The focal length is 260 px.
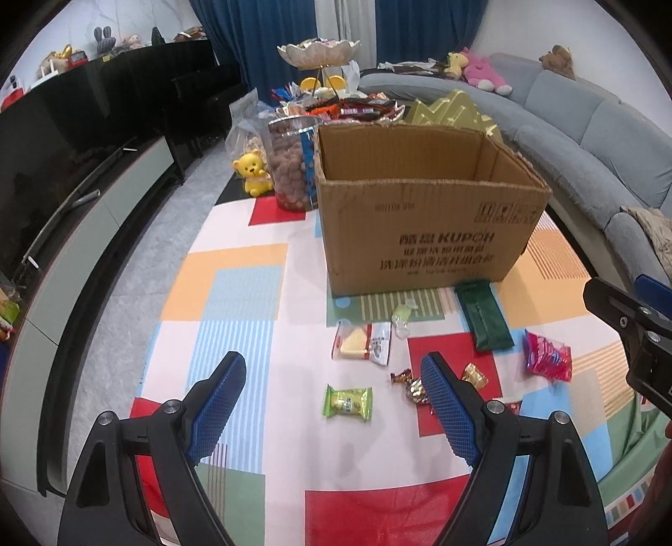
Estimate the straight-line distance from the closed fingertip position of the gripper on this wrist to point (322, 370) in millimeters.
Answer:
128

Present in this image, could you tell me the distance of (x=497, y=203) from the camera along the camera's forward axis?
0.618ft

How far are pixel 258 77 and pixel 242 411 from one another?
2685 millimetres

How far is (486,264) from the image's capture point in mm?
260

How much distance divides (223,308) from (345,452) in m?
0.220

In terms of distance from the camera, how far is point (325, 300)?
0.982 feet

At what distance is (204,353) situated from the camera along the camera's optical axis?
26.6 cm

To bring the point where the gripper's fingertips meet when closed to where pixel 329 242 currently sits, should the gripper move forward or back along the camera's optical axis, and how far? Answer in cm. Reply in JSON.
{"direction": "forward", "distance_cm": 9.6}

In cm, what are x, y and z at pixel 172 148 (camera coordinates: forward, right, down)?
(125.1, -103.1, -88.0)

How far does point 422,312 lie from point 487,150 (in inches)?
9.35

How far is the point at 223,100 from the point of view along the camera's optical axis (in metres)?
1.459

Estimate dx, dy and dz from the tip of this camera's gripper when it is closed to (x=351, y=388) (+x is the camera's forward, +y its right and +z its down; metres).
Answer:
(0.104, 0.018, 0.064)

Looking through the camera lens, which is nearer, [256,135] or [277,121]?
[277,121]

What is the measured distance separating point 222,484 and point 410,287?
0.968 feet

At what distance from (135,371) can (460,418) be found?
0.983 m

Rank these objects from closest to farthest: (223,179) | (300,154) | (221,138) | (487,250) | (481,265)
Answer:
(487,250)
(481,265)
(300,154)
(223,179)
(221,138)

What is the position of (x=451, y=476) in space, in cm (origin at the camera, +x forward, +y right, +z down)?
(16.8, 10.8, 17.3)

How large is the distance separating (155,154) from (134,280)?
0.771m

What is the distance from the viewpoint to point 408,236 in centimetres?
22.1

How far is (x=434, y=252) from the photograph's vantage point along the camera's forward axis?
241 mm

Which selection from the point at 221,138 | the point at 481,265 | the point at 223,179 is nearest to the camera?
the point at 481,265

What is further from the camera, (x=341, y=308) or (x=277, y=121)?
(x=277, y=121)

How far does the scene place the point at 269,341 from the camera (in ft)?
0.892

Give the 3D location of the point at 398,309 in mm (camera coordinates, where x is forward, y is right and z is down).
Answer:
(273, 71, 26)

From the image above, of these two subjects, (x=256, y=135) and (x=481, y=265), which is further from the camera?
(x=256, y=135)

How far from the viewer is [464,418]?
6.8 cm

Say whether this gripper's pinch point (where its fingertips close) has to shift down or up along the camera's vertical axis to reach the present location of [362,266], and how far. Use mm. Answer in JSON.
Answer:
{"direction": "up", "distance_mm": 54}
